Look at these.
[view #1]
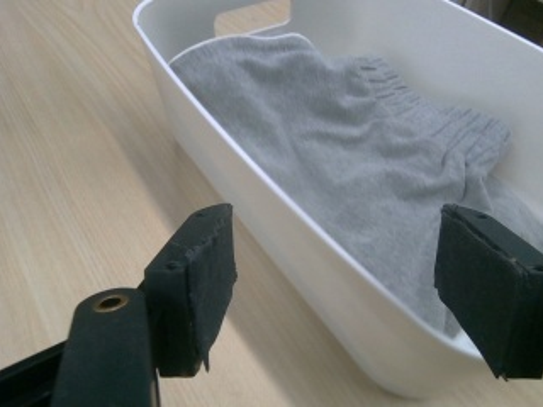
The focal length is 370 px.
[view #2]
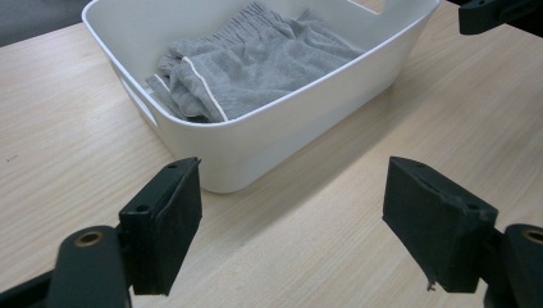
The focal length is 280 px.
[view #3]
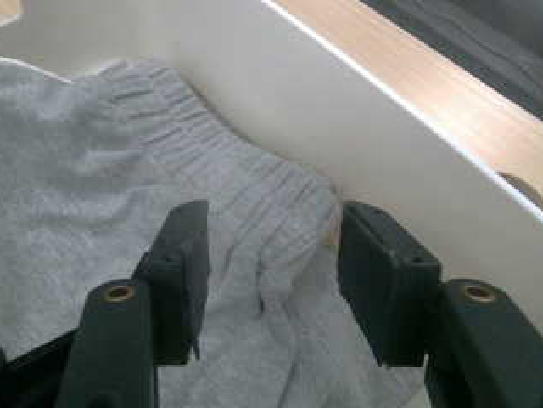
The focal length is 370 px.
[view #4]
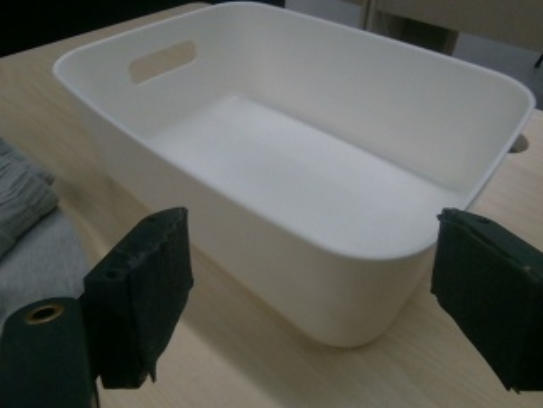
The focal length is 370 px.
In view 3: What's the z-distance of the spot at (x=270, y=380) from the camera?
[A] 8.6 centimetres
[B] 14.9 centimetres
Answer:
[B] 14.9 centimetres
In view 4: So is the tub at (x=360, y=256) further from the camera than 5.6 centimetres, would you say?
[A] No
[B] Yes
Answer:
[B] Yes
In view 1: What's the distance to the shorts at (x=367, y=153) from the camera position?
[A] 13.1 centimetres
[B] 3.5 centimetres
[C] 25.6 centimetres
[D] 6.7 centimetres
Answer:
[C] 25.6 centimetres
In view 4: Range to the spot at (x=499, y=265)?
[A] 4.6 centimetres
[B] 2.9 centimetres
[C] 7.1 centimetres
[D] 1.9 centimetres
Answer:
[C] 7.1 centimetres
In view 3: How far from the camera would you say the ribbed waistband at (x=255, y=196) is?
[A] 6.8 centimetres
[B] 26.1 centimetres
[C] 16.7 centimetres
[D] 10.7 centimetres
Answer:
[C] 16.7 centimetres
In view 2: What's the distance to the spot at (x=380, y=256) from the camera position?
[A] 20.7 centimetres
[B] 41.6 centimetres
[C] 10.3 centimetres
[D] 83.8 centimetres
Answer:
[A] 20.7 centimetres
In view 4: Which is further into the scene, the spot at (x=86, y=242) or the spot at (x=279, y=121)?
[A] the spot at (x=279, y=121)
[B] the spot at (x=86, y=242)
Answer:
[A] the spot at (x=279, y=121)
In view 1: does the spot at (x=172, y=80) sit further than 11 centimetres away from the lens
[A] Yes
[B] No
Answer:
[A] Yes
